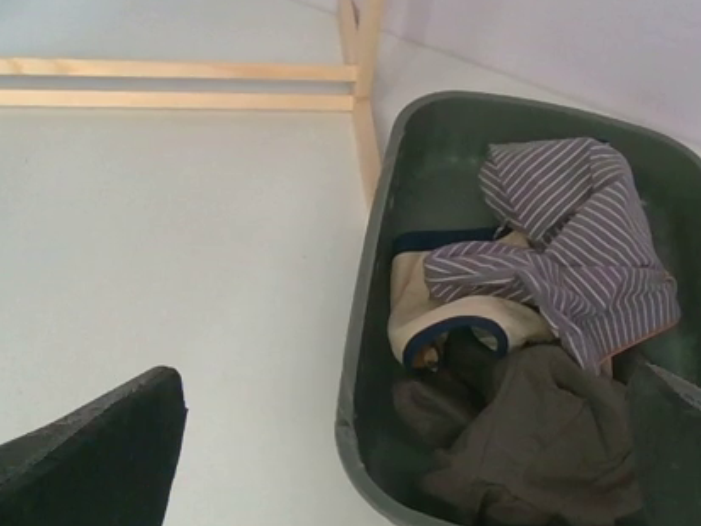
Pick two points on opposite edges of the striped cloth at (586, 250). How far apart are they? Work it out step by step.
Actual span ≈ 14.7 cm
Edges: (487, 206), (676, 291)
Apparent span = √((676 − 487)² + (291 − 206)²) = 207 px
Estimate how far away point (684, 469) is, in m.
0.12
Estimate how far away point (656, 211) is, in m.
0.57
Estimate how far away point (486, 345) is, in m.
0.43
